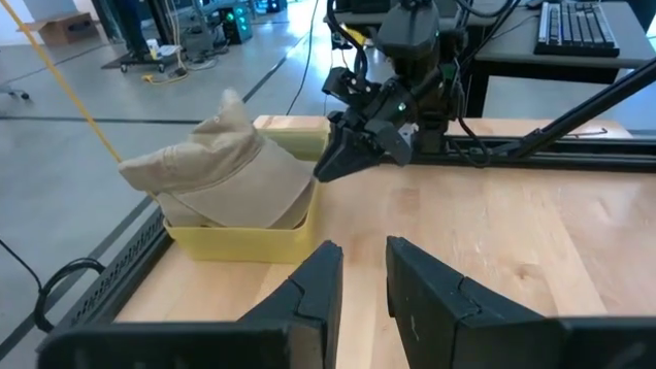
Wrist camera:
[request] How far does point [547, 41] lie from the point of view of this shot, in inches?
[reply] roughly 29.7 in
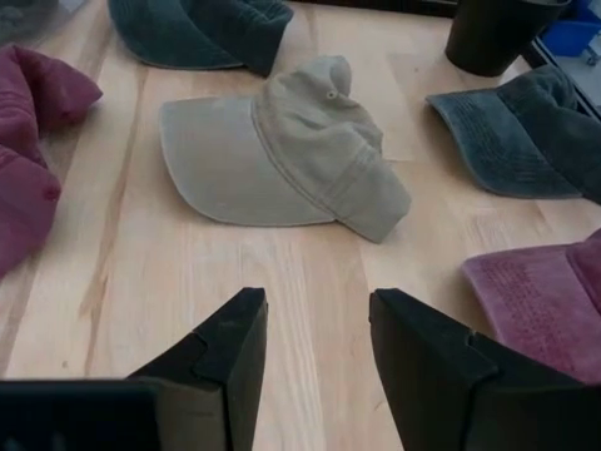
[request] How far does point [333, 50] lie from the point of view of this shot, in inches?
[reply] roughly 19.8 in
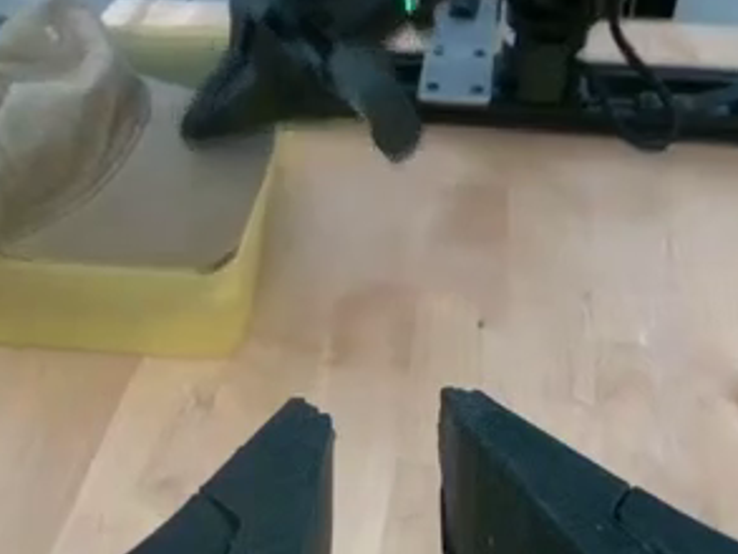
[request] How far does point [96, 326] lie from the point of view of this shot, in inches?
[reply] roughly 16.3 in
